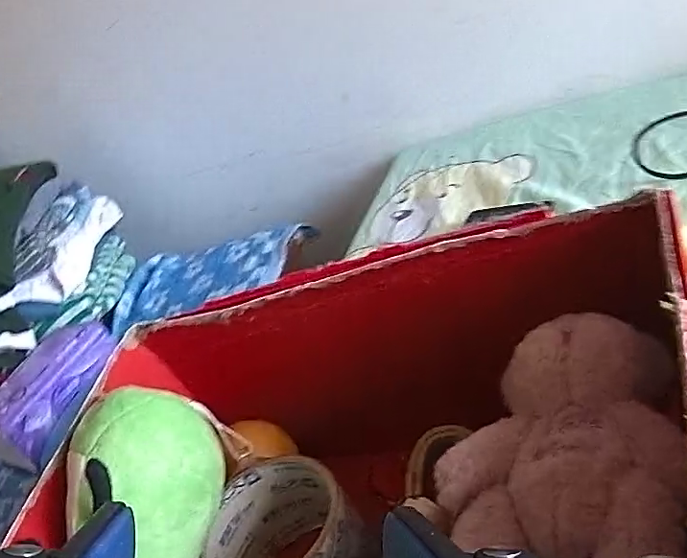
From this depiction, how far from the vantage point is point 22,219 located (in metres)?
0.704

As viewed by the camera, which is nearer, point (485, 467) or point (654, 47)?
point (485, 467)

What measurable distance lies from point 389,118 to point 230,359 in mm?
416

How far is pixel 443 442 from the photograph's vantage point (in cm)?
33.8

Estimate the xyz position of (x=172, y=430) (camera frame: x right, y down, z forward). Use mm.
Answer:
(-75, 66, 302)

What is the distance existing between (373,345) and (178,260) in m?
0.529

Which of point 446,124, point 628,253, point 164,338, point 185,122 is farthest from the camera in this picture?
point 185,122

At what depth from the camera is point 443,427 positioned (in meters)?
0.341

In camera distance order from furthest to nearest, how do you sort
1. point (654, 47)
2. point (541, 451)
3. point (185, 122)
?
point (185, 122) → point (654, 47) → point (541, 451)

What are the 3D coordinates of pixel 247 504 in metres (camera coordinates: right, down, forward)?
(-0.049, 0.117, 0.355)

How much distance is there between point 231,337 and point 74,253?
1.463 feet

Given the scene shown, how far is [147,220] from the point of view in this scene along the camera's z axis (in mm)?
927

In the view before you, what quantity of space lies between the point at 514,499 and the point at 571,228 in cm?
10.8

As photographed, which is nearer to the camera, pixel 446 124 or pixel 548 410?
pixel 548 410

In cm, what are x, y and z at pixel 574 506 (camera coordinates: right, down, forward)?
(7.9, 7.4, 22.2)

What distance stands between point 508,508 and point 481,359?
0.102 m

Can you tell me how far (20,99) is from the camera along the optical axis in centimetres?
85.0

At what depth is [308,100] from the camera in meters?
0.737

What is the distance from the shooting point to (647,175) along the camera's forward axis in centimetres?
49.4

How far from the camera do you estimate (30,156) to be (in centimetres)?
91.6

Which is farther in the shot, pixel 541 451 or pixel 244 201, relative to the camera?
pixel 244 201

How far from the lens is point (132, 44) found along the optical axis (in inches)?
29.52

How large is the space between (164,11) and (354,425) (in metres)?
0.527
